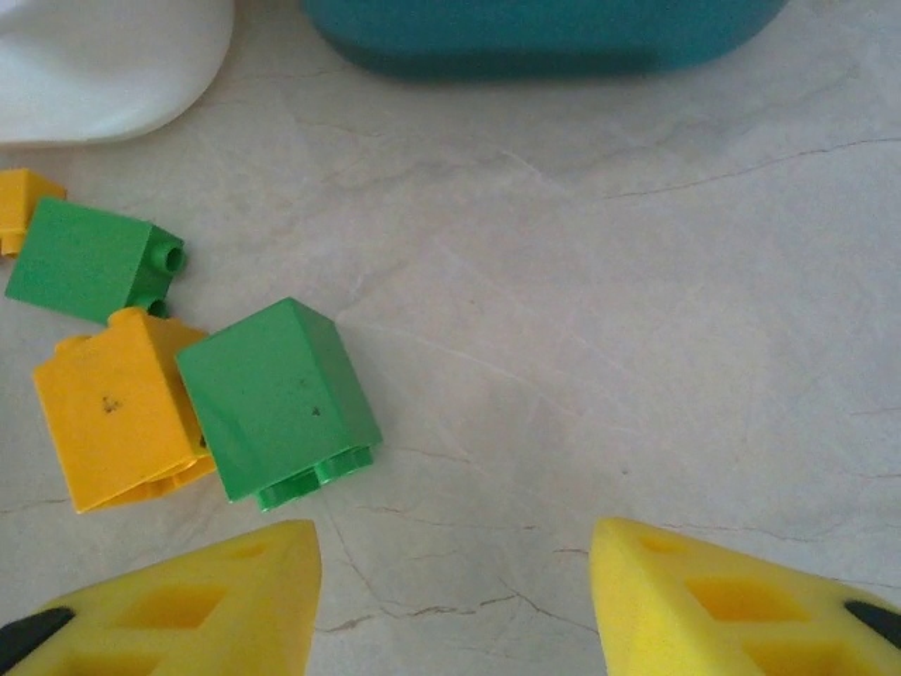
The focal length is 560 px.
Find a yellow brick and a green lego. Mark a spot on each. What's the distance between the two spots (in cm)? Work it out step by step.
Yellow brick: pixel (123, 426), depth ≈ 12.9 cm
Green lego: pixel (279, 402), depth ≈ 12.6 cm
Gap in the image plane ≈ 3.9 cm
Depth gap = 12.9 - 12.6 = 0.3 cm
Distance = √(gap in the image plane² + depth gap²) = √(3.9² + 0.3²) = 3.9 cm
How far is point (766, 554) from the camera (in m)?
0.14
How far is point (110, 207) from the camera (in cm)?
17.4
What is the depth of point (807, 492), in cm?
13.9
